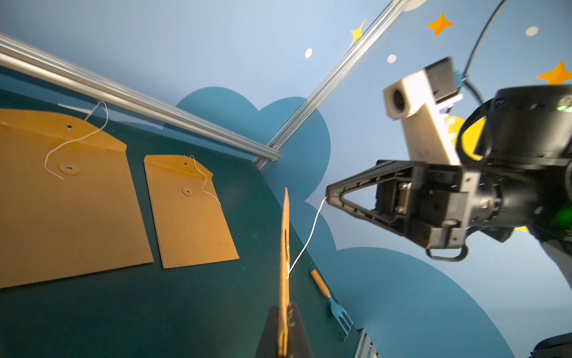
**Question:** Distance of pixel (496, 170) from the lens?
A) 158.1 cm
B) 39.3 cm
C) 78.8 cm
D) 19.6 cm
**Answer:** D

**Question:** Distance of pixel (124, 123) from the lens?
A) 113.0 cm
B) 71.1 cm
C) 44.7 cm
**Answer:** C

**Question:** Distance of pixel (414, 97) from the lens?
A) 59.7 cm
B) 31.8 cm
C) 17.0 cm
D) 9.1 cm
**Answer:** C

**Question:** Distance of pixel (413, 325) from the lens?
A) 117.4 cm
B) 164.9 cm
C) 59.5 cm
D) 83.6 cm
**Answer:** C

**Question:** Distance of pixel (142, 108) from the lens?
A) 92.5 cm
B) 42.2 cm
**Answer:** B

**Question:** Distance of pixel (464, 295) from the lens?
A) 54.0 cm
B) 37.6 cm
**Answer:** A

